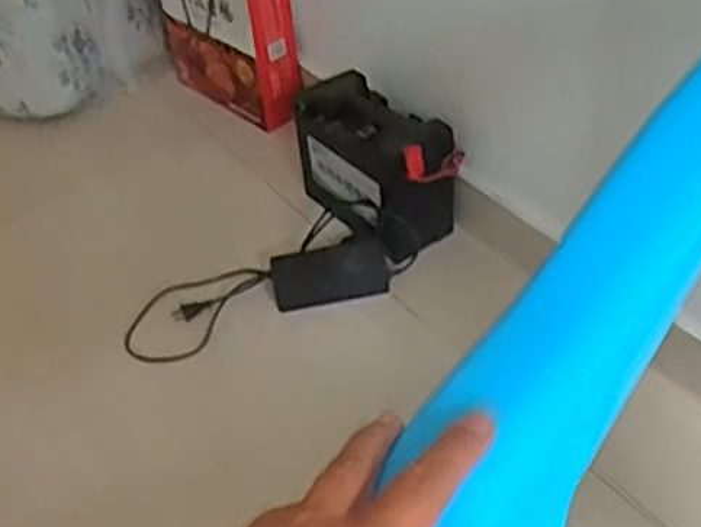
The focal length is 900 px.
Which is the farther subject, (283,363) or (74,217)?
(74,217)

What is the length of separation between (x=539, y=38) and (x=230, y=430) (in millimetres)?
712

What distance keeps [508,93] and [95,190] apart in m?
0.711

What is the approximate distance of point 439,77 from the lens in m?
1.343

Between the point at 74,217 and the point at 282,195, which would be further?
the point at 282,195

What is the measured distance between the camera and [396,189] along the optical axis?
128.1 cm

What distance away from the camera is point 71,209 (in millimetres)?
1481

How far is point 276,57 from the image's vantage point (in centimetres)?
155.2

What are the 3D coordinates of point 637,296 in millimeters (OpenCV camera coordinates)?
(140, 16, 437)

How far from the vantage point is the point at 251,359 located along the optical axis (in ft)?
4.164

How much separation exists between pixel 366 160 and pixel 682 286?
0.869 metres

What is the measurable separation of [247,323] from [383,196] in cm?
26.5

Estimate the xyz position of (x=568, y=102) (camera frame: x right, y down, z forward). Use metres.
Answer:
(0.301, -0.222, 1.239)

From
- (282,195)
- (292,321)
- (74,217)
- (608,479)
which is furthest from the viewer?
(282,195)

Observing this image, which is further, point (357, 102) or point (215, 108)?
point (215, 108)

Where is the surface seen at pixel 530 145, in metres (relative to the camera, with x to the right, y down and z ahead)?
(0.256, -0.167, 1.277)

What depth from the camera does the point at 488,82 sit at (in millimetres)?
1304

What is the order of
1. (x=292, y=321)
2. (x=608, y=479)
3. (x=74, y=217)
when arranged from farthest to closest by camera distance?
(x=74, y=217) > (x=292, y=321) > (x=608, y=479)

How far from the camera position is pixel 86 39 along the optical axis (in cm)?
162.3

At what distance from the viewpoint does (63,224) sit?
57.14 inches

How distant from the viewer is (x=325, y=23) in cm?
150.4

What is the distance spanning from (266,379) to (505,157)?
47.1 cm

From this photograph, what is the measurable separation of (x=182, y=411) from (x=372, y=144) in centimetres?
48.1
